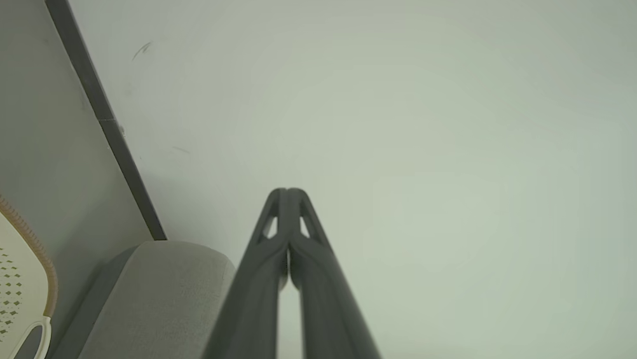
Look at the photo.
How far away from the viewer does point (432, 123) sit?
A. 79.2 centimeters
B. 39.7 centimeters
A

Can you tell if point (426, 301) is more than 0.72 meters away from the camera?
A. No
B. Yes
B

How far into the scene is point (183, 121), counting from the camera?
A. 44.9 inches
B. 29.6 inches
B

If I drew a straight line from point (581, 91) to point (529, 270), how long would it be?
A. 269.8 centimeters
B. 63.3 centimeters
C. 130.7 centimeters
B

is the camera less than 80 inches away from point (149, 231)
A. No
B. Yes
B

